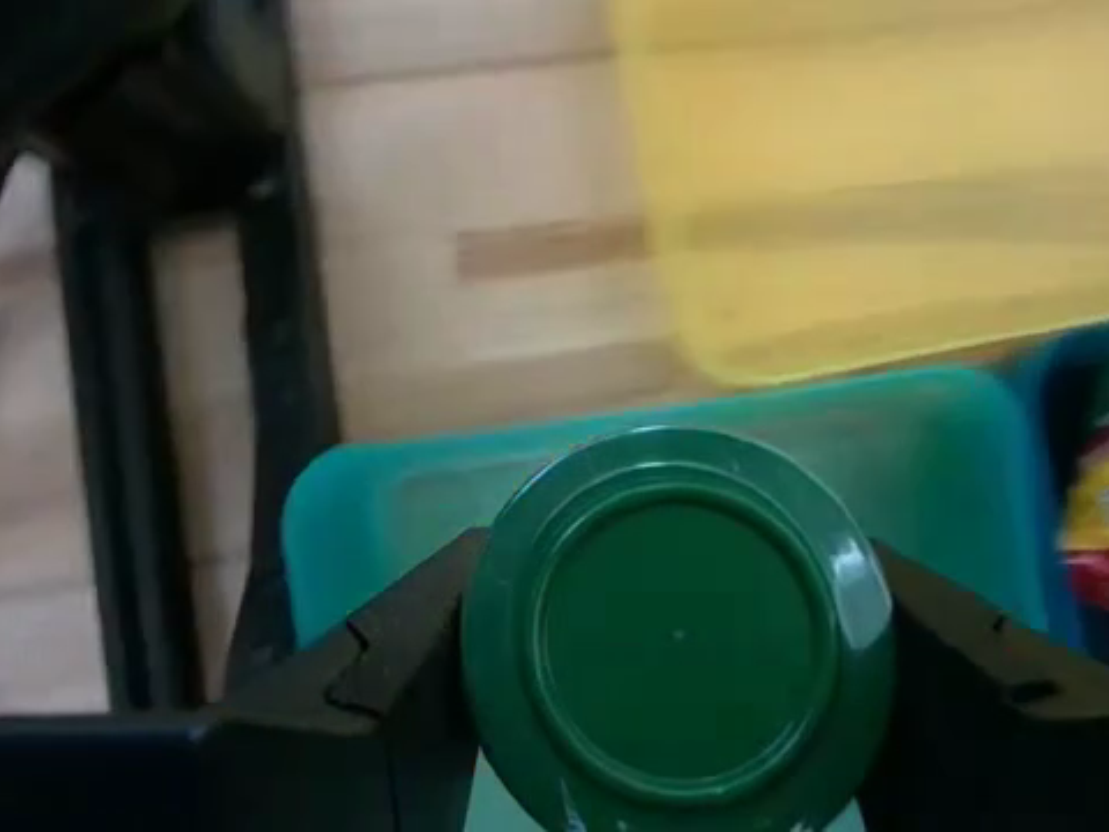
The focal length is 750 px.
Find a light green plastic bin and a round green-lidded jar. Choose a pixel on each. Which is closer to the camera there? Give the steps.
Light green plastic bin: pixel (361, 521), depth ≈ 18.5 cm
Round green-lidded jar: pixel (673, 634), depth ≈ 7.5 cm
Comparison: 7.5 < 18.5
Closer to the camera: round green-lidded jar
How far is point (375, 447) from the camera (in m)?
0.184
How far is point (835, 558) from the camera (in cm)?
7.7
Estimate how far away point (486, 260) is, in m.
0.254
